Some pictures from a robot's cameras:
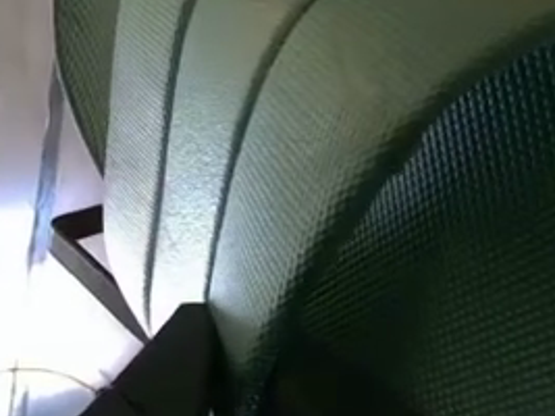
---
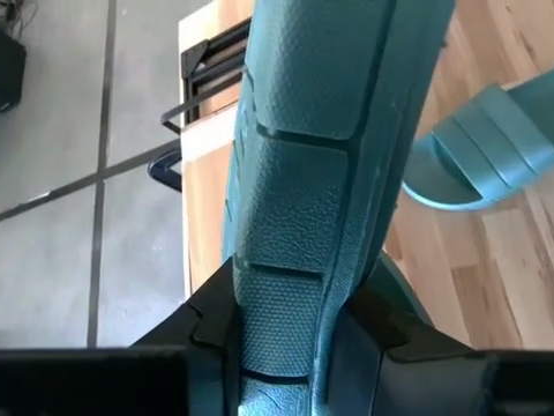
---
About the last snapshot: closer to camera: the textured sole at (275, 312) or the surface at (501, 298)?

the textured sole at (275, 312)

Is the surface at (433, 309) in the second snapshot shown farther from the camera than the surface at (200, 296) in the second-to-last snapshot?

yes

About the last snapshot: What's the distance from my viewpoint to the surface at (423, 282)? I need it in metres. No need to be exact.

about 0.4 metres

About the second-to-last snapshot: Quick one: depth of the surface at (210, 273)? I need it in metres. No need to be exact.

about 0.1 metres

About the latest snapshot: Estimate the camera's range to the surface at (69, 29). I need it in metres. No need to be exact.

about 2.9 metres

